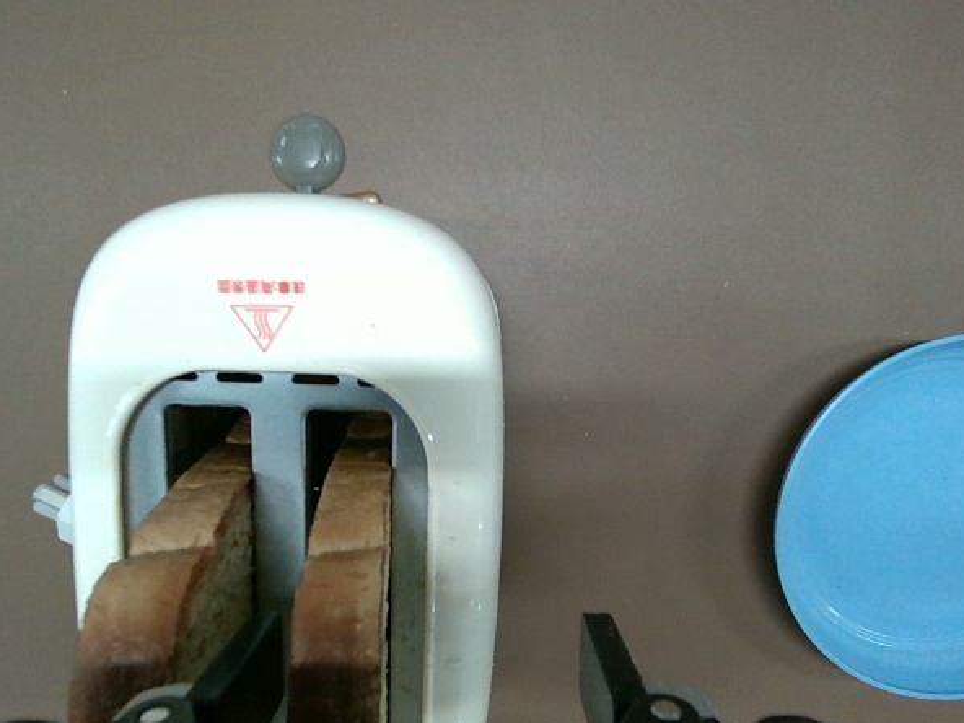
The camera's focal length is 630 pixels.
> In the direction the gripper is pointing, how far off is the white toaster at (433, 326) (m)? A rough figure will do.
0.02
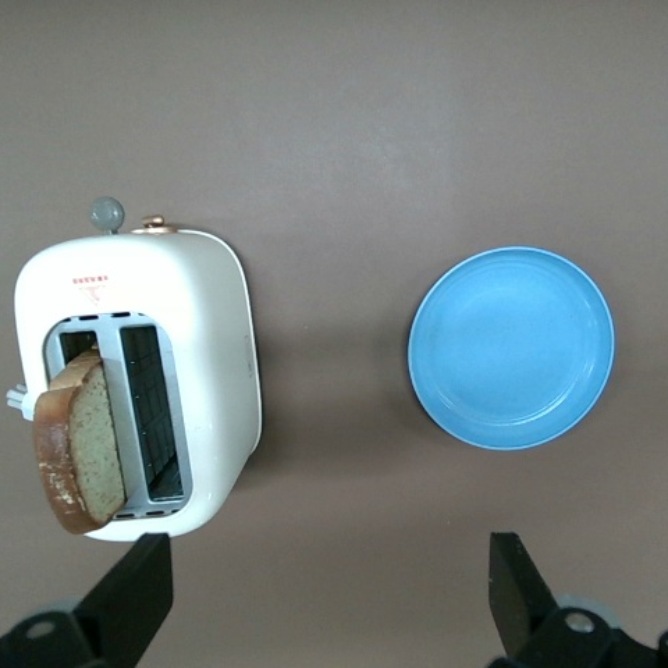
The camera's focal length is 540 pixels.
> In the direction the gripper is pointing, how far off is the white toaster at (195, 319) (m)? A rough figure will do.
0.21
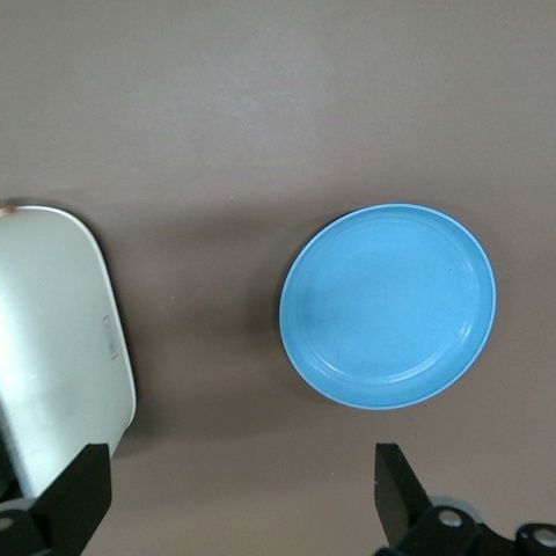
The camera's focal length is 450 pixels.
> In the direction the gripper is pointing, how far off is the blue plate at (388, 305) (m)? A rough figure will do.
0.26
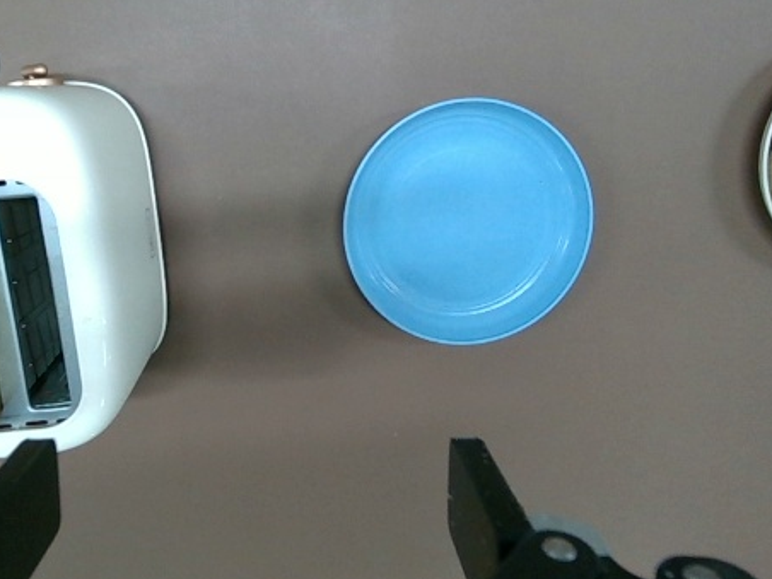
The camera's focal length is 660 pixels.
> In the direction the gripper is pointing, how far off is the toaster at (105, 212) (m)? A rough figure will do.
0.23
